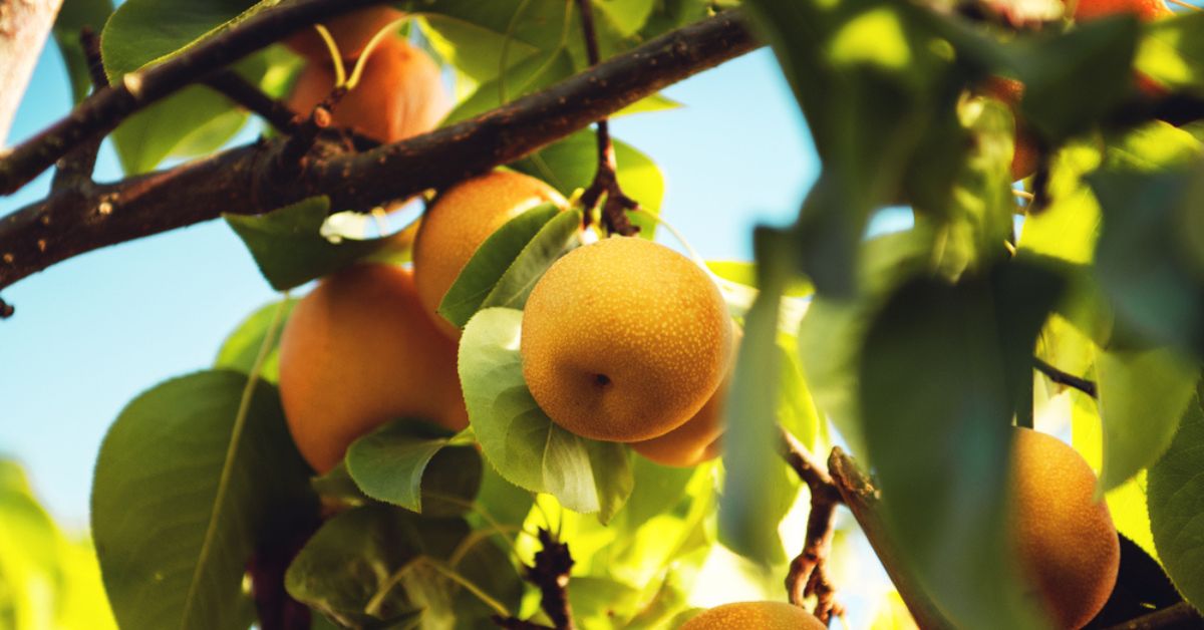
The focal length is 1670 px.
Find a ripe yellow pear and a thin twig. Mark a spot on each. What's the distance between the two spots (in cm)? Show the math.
Ripe yellow pear: at (363, 363), depth ≈ 73.9 cm
Thin twig: at (818, 532), depth ≈ 66.7 cm
Difference across the image ≈ 20.2 cm
Depth difference = 73.9 - 66.7 = 7.2 cm
Total distance = √(difference across the image² + depth difference²) = √(20.2² + 7.2²) = 21.4 cm
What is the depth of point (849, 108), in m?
0.406
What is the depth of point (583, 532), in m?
0.831
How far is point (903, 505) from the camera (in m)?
0.388
